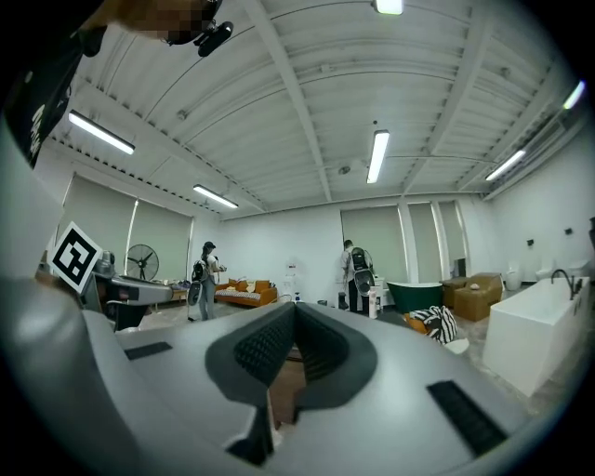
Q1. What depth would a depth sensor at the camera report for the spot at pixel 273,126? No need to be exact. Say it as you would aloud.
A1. One hundred fifty-five centimetres.

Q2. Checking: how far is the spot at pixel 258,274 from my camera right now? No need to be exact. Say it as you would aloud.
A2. Three hundred eighty-four centimetres.

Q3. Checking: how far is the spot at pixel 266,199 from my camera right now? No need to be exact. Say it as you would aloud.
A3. Three hundred sixty-seven centimetres.

